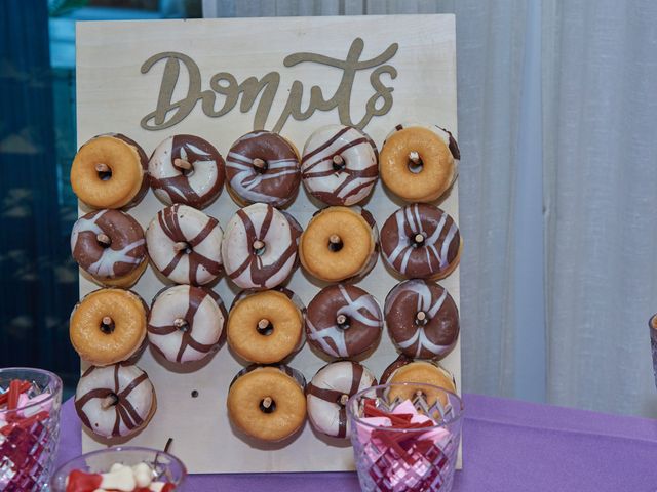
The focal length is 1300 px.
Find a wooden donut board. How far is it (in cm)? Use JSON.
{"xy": [258, 58], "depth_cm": 142.3}
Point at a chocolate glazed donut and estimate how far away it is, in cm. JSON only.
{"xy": [421, 242], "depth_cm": 138.5}
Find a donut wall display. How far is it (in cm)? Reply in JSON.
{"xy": [261, 231], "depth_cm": 136.5}
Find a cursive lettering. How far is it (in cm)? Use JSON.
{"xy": [268, 89], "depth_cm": 142.6}
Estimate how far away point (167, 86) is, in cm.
142.8
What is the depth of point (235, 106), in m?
1.43
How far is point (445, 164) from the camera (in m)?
1.37
